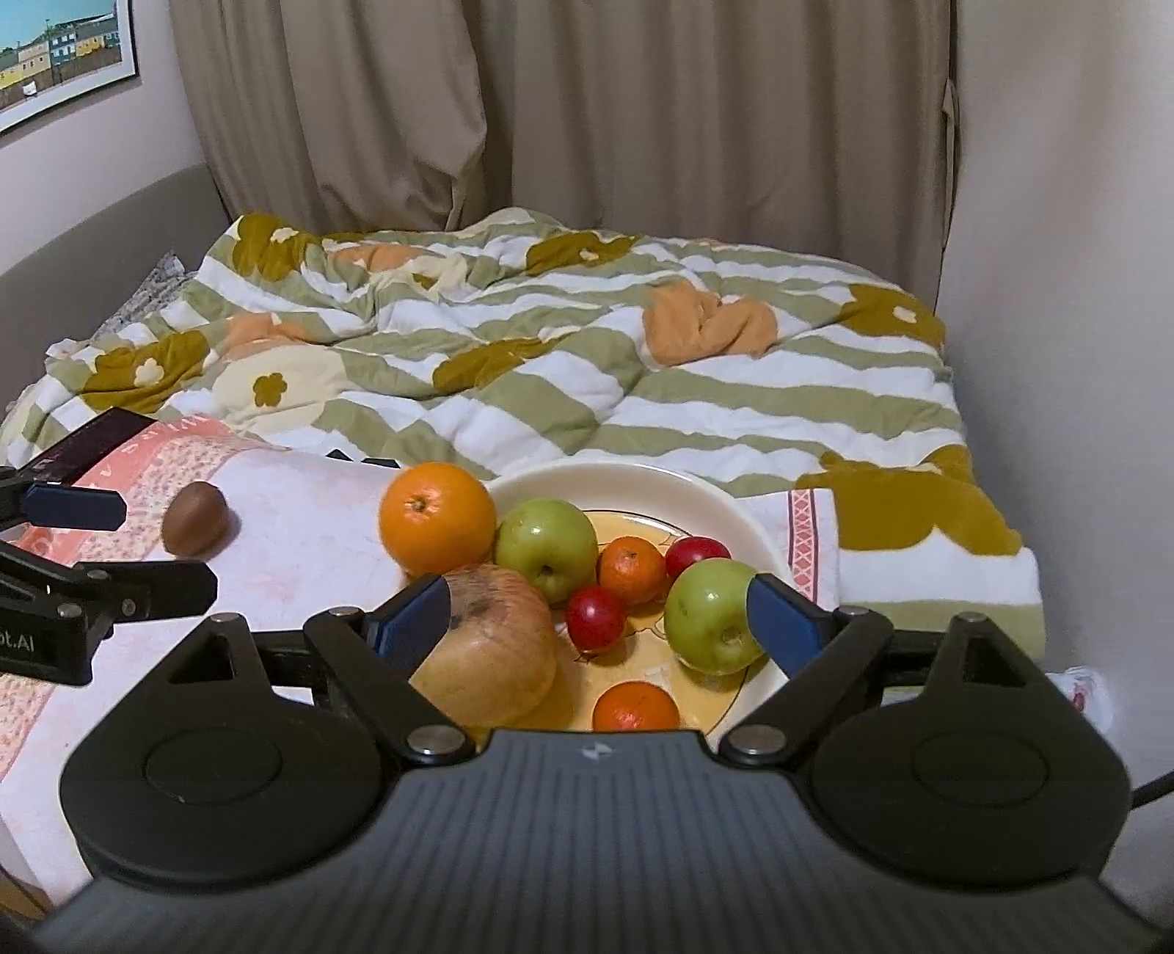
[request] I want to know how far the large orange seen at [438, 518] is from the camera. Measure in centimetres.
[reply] 24.2 centimetres
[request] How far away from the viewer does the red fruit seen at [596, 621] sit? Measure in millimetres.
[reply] 249 millimetres
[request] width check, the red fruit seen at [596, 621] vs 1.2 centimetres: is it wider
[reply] yes
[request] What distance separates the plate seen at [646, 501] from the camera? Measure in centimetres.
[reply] 32.0 centimetres
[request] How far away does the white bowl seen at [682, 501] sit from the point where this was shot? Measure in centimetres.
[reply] 30.9 centimetres
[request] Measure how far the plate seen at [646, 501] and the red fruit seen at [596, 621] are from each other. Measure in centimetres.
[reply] 9.2 centimetres
